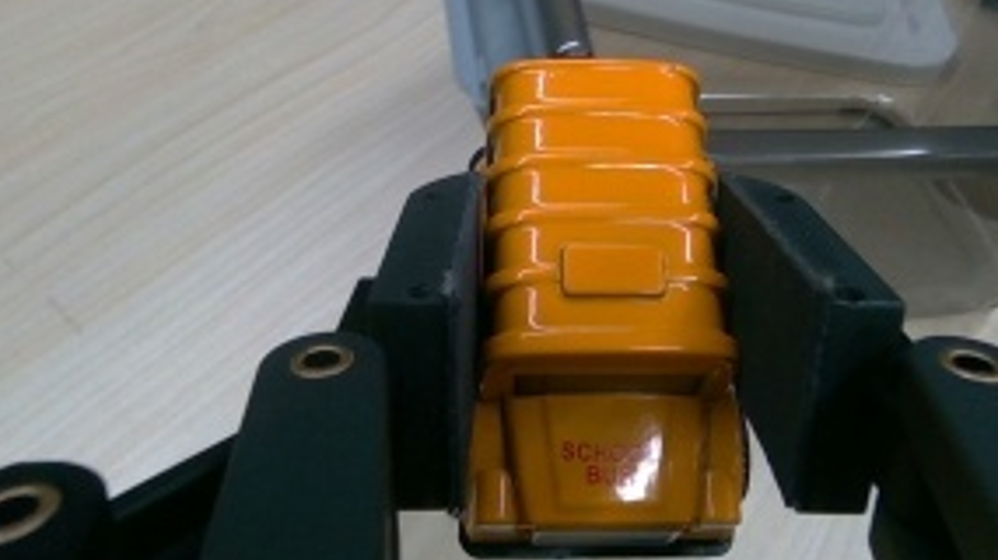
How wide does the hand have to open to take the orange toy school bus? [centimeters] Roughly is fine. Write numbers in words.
Three centimetres

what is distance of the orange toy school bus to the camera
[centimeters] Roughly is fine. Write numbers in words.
Nine centimetres

